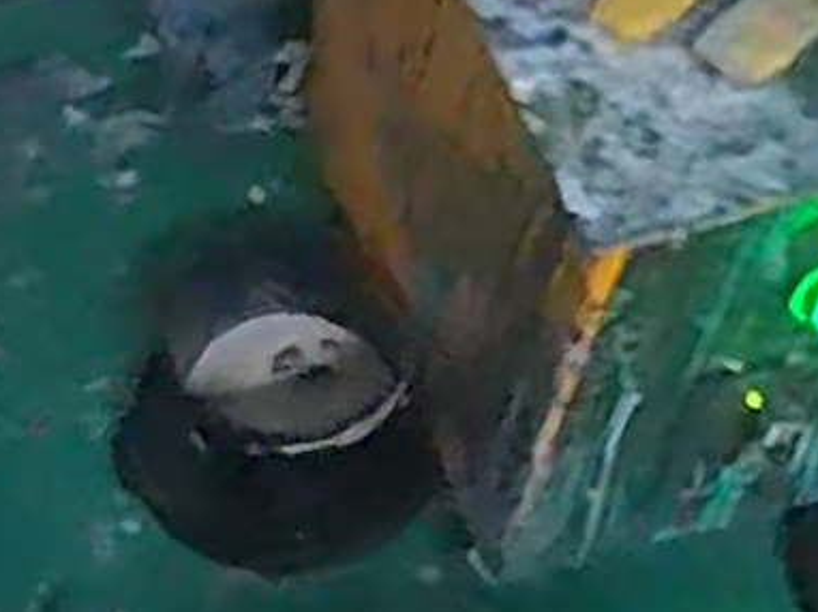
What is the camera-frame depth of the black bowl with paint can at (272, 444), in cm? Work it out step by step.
Edges: (111, 454), (432, 454)
True span across the view ~ 12.2 cm
Span in the image = 432 - 111 = 321 px
Focal length ~ 1630 px
Distance from the camera = focal length * true span / span in the image = 1630 * 12.2 / 321 = 62.0 cm
